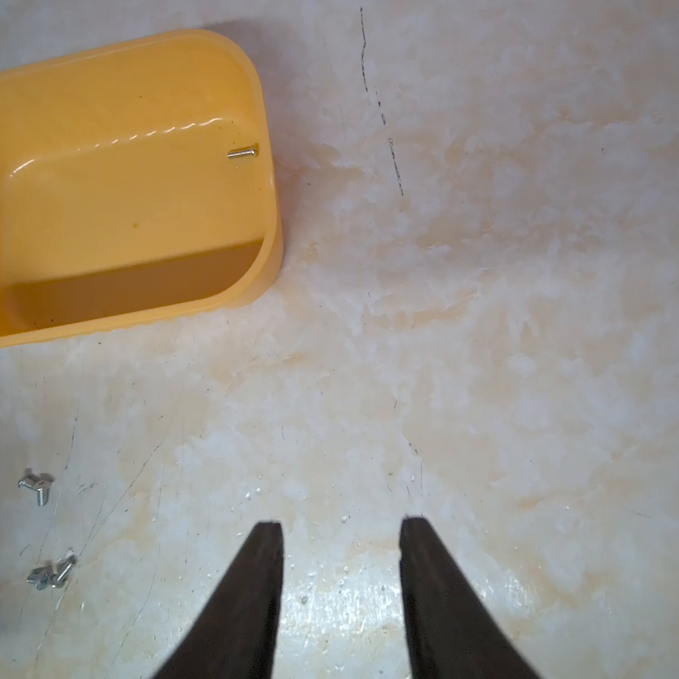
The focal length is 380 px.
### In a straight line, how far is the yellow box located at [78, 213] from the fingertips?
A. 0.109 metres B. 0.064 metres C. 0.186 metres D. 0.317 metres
D

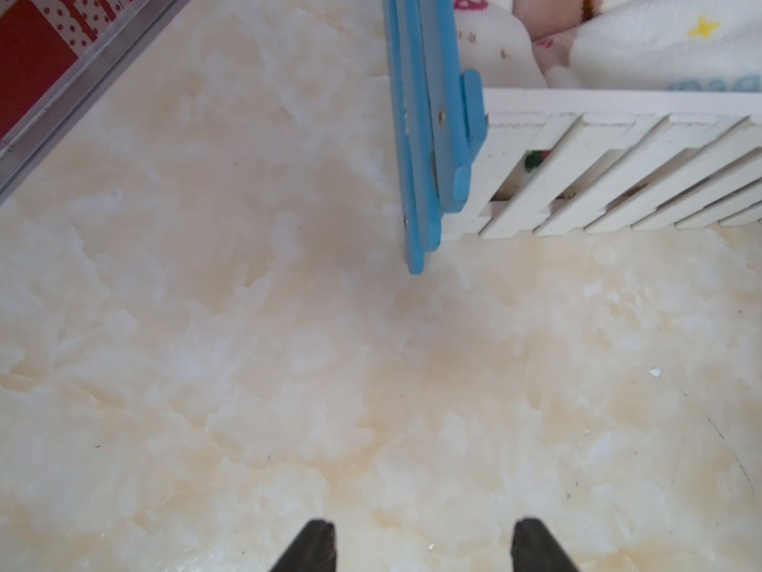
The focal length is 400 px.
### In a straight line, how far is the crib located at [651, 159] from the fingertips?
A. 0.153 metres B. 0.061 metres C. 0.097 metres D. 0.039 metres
A

